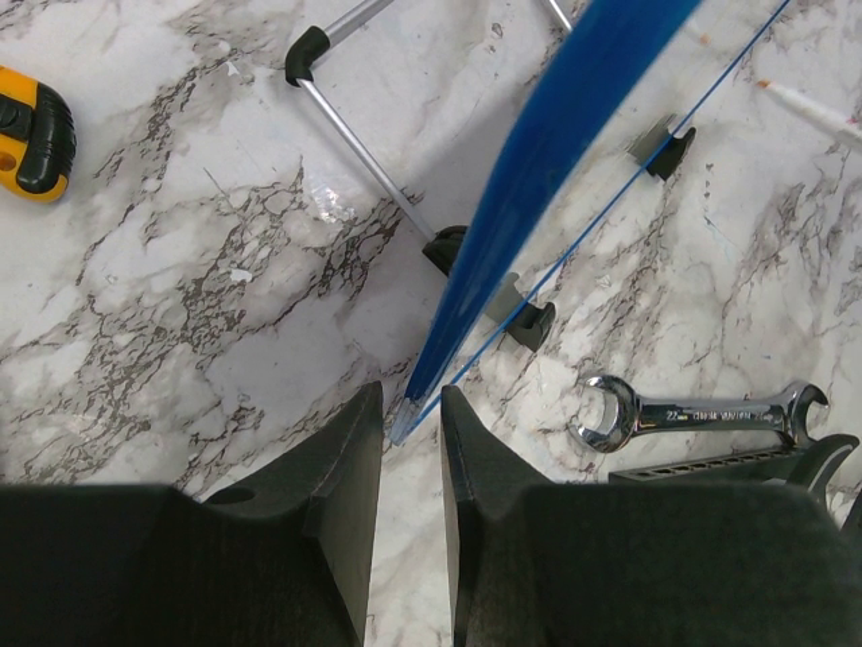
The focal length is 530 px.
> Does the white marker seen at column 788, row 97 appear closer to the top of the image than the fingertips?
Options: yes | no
yes
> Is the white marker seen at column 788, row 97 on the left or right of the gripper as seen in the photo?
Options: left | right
right
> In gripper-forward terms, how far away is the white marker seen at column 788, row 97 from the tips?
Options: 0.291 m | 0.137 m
0.291 m
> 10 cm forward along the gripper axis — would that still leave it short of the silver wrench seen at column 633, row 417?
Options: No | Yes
No
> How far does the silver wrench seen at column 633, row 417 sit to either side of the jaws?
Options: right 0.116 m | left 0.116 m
right 0.116 m
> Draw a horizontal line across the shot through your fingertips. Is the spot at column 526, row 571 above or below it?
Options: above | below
below
